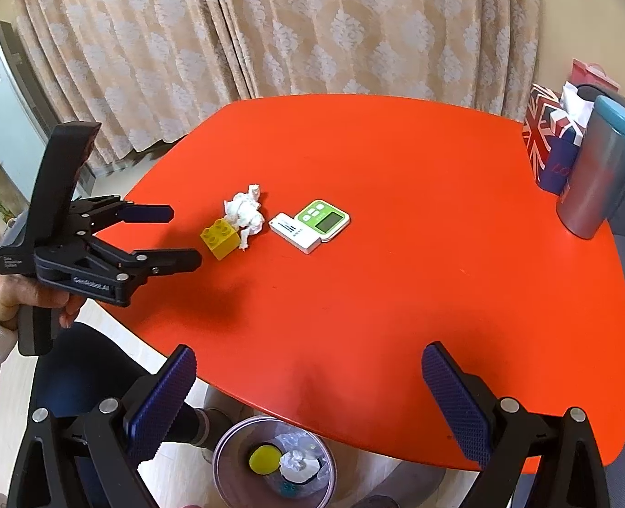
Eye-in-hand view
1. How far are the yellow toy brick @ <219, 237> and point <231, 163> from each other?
roughly 17.7 cm
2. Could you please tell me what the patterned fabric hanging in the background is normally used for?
Covering a window
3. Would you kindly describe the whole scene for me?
A large red-orange table stands in front of patterned beige curtains, with a yellow brick, a crumpled white tissue, a small white item and a green and white device with a small screen on it. A tumbler and a Union Jack patterned bag are at the right, and a bin with some rubbish in it is on the floor below. A person's hand holds a black gripper at the left, and two more dark gripper jaws show at the bottom.
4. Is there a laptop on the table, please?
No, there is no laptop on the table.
